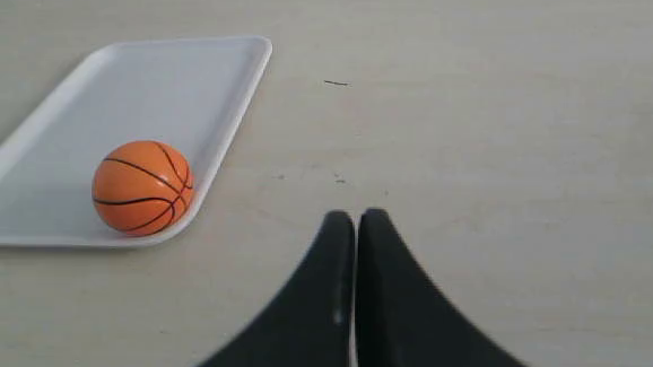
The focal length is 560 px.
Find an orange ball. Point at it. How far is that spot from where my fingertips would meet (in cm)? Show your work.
Where the fingertips would meet: at (357, 250), depth ≈ 12.0 cm
Orange ball: at (142, 186), depth ≈ 33.8 cm
Ahead = object depth − fingertip depth = 33.8 − 12.0 = 21.8 cm
Right of the fingertips ≈ -13.0 cm
Down from the fingertips ≈ 1.9 cm
Straight-line distance = √(ahead² + right² + down²) = √(21.8² + (-13.0)² + 1.9²) = 25.5 cm
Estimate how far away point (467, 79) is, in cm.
47.0
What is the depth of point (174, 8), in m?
0.666
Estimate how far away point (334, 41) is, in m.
0.553
